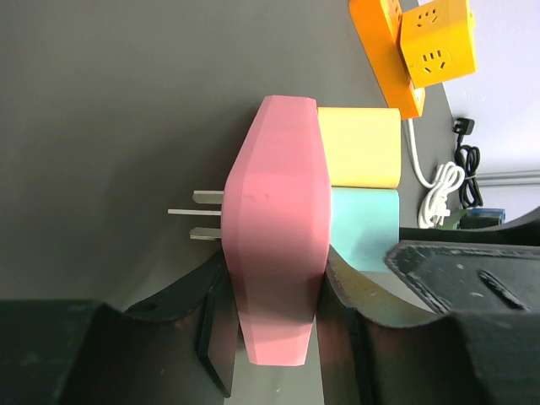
Input: When a scanner sweeps this picture from top to bottom, does it reach the pink socket block at (276, 198) later than the yellow plug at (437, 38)? Return JSON.
Output: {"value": "yes"}
Input: To slide the yellow plug away from the centre of the photo, which side of it should you push on, right or left? Return JSON.
Output: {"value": "left"}
Input: Suppose the image is rotated 180 degrees. Which of the pink socket block at (276, 198) or the yellow plug would end up nearer the top edge? Return JSON.
Output: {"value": "the pink socket block"}
Input: Turn the photo upside down with a half-turn. Is the pink socket block at (276, 198) then to the right or left of the yellow plug? Return JSON.
Output: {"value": "right"}
